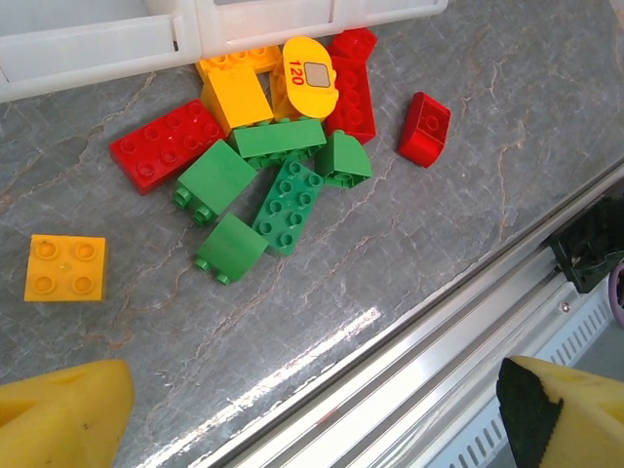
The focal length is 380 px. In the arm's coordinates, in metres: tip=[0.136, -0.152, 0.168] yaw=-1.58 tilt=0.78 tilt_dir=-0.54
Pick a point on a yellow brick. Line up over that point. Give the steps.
Yellow brick: pixel (65, 263)
Where the gripper would land: (198, 340)
Gap right in the picture: about -0.070 m
Gap up in the picture: about 0.039 m
Picture right, in the arm's axes = (cos(yaw), sin(yaw)) = (cos(-1.58), sin(-1.58)) = (-0.009, -1.000)
Picture up, in the arm's axes = (-sin(yaw), cos(yaw)) = (1.000, -0.009)
Move = gap right * picture right + gap up * picture up = -0.070 * (-0.009, -1.000) + 0.039 * (1.000, -0.009) = (0.040, 0.070) m
Target = tip + move = (0.136, -0.152) + (0.040, 0.070) = (0.176, -0.082) m
Distance to move = sqrt(0.040^2 + 0.070^2) = 0.081 m
Lined up to begin with (within 0.02 m)? 0.081 >= 0.02, so no
